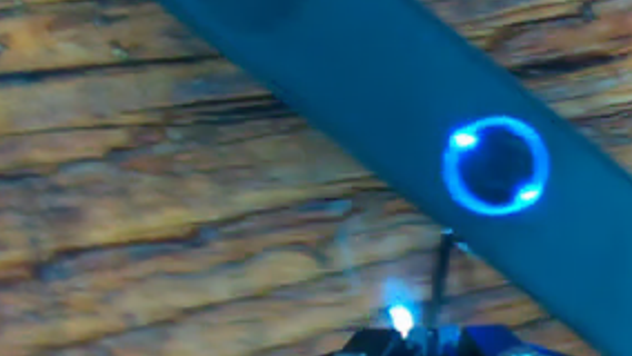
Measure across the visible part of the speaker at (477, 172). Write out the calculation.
Physical span: about 5.8 cm
Edge pixels: (439, 221), (537, 98)
Apparent span = sqrt((537 - 439)^2 + (221 - 98)^2) = 157 px
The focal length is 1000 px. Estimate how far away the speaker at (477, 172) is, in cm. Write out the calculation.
Depth = focal length * physical span / apparent span = 1000 * 5.8 / 157 = 36.9 cm
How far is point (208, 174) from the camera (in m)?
0.416
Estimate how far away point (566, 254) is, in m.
0.369
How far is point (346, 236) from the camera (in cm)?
42.1
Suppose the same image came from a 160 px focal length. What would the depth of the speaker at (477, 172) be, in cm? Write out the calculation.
Depth = focal length * physical span / apparent span = 160 * 5.8 / 157 = 5.9 cm
